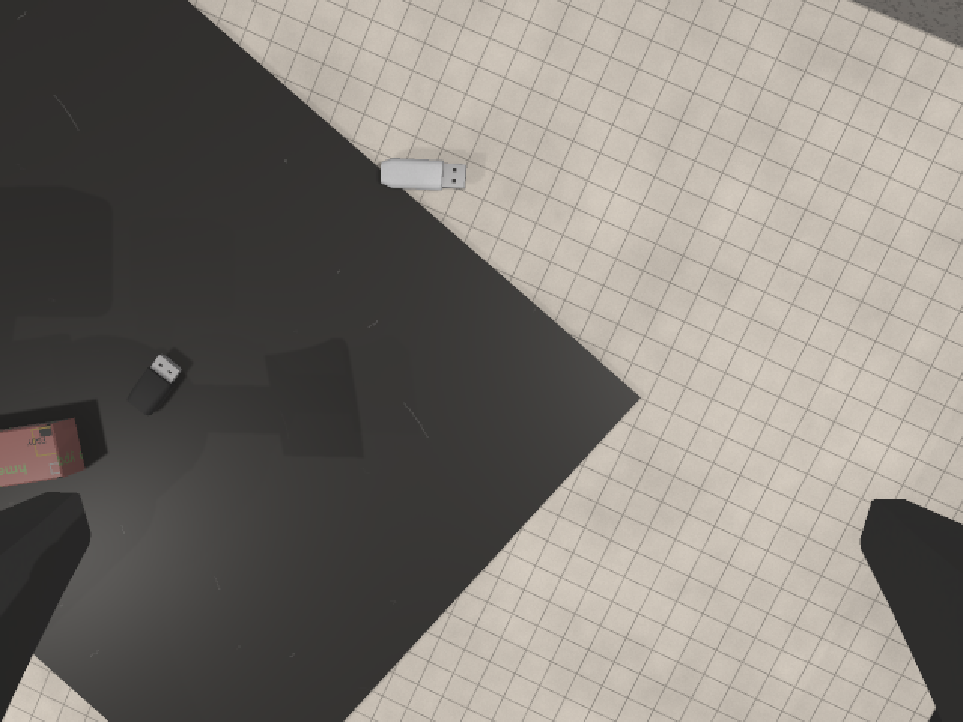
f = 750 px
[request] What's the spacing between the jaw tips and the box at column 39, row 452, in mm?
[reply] I estimate 394 millimetres.
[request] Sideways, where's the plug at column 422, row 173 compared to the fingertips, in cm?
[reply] 3.0 centimetres to the left.
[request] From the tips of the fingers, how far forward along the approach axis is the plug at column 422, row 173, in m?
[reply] Estimated 0.315 metres.
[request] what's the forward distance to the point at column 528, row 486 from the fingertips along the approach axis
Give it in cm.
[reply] Estimated 25.6 centimetres.
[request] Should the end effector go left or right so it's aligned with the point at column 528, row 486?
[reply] Right, as far as I can tell.
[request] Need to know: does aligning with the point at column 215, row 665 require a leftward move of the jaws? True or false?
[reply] True
